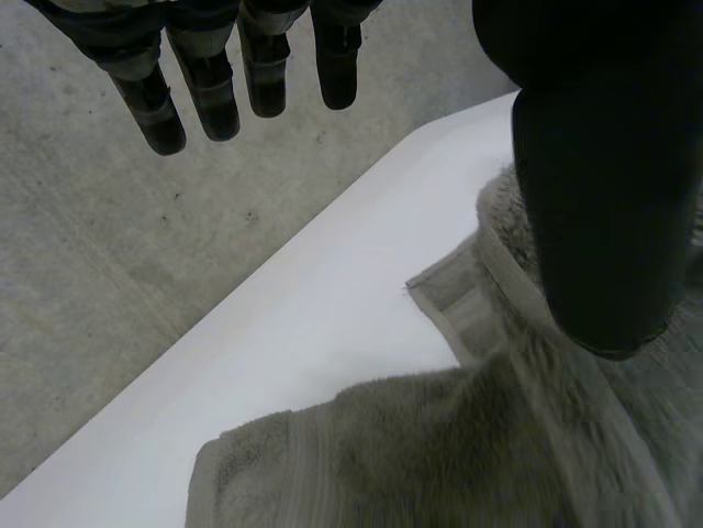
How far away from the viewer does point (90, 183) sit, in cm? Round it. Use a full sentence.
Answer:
The camera sees point (90, 183) at a depth of 58 cm.
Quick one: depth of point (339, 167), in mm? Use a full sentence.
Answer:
The distance from the camera to point (339, 167) is 828 mm.
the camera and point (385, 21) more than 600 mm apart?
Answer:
yes
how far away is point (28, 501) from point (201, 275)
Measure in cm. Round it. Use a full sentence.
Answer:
The segment joining point (201, 275) and point (28, 501) has a length of 34 cm.
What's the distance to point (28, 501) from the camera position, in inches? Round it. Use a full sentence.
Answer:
Point (28, 501) appears at a camera distance of 18 in.
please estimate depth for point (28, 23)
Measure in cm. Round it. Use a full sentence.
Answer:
Point (28, 23) has a depth from the camera of 54 cm.
